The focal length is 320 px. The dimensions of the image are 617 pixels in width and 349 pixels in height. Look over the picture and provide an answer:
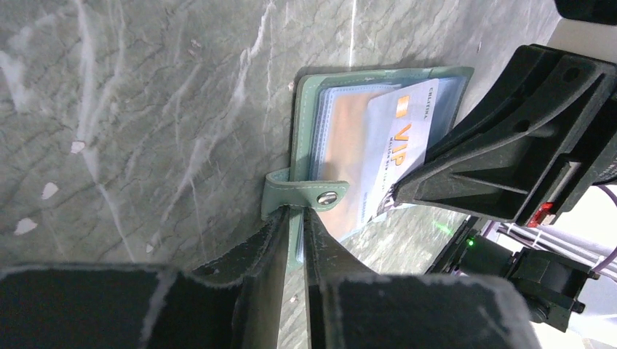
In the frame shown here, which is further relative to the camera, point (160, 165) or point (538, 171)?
point (538, 171)

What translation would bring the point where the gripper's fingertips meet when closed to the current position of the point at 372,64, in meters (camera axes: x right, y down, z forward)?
(0.038, -0.073, 0.005)

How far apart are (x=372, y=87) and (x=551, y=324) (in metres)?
0.413

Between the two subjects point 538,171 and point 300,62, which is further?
point 538,171

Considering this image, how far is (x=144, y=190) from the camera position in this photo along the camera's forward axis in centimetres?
9.9

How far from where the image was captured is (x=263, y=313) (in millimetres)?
80

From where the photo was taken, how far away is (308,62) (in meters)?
0.125

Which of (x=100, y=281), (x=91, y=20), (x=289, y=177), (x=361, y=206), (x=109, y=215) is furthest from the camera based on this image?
(x=361, y=206)

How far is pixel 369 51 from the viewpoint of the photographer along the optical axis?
0.149 metres

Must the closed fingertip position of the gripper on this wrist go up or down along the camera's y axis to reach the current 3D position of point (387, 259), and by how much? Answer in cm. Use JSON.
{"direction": "down", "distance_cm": 5.8}

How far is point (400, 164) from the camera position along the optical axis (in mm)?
190

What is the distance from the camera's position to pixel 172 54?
0.290ft

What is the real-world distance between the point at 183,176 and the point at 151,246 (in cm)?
2.8

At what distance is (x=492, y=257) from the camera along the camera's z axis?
434mm

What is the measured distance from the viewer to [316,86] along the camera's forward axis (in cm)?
13.1

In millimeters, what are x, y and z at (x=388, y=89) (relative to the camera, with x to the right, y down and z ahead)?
(41, -44, 158)

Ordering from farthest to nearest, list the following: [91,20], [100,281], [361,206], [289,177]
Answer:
1. [361,206]
2. [289,177]
3. [91,20]
4. [100,281]

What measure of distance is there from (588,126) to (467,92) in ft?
0.308

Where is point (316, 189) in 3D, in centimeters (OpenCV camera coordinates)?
(0.4, 0.6, 14.3)

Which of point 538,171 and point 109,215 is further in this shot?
point 538,171

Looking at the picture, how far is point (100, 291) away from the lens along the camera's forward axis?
0.106ft

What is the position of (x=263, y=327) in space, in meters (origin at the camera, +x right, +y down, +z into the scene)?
(-0.012, 0.040, 0.083)

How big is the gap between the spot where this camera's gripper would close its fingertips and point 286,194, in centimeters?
1.4

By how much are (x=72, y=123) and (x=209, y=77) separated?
1.55 inches

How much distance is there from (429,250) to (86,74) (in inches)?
15.07

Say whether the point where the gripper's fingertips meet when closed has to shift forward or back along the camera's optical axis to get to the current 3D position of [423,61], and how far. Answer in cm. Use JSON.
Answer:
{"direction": "forward", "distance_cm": 3.8}
